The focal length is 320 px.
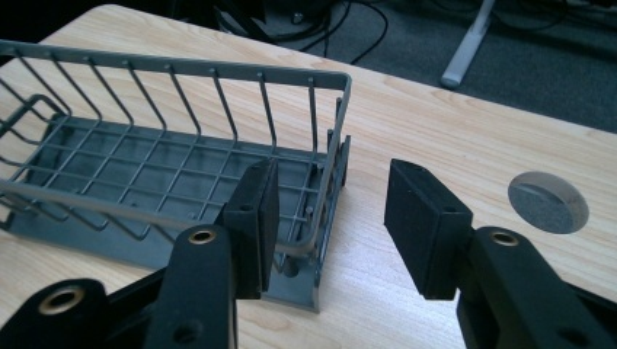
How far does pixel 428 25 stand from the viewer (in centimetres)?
142.9

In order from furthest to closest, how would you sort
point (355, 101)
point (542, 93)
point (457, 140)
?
1. point (542, 93)
2. point (355, 101)
3. point (457, 140)

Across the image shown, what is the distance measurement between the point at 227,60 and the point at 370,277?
263 mm

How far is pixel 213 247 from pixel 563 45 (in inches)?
68.44

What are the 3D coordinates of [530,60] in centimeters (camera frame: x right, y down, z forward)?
(89.8, -46.0, 126.7)

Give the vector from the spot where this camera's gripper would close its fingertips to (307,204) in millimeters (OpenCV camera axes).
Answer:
(-9, 13, 91)

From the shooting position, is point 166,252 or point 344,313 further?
point 166,252

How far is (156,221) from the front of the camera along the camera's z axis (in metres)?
0.14

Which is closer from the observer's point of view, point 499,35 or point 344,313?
point 344,313

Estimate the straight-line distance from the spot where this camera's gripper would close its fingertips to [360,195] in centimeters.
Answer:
12.5

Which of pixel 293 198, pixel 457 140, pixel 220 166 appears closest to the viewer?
pixel 293 198

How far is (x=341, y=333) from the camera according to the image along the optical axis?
0.18 meters

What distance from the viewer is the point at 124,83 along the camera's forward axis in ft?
1.07

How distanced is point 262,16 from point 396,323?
1.37 meters

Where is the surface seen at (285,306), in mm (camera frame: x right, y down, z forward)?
(-13, 81, 193)

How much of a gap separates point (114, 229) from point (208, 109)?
13.1 cm

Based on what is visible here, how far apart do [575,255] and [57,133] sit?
38.4 centimetres

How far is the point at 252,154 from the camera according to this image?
9.08 inches

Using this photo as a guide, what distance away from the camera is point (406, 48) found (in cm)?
134.3

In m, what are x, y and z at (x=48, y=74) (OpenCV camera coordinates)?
(-0.285, -0.109, 0.345)

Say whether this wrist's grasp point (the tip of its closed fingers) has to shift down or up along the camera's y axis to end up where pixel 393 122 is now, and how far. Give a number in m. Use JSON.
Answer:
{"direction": "up", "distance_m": 0.051}

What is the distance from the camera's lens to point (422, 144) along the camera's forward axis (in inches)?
10.06

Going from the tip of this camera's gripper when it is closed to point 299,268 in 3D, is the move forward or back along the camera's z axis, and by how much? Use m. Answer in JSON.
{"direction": "forward", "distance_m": 0.078}

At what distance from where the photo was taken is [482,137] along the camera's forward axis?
0.838 feet

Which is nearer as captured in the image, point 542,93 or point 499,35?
point 542,93

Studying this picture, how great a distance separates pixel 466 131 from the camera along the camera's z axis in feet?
0.85

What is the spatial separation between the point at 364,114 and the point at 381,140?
3.3 cm
